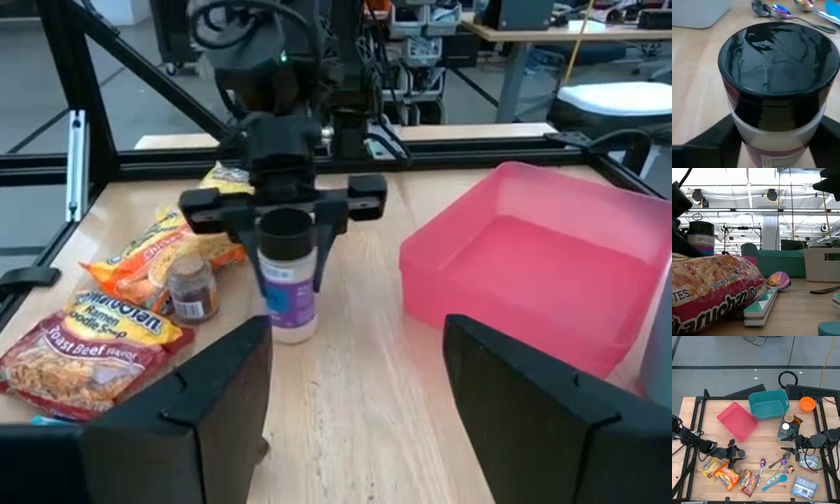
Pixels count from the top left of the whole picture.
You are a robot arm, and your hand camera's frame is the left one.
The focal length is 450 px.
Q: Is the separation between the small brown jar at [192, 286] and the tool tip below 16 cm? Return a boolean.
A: false
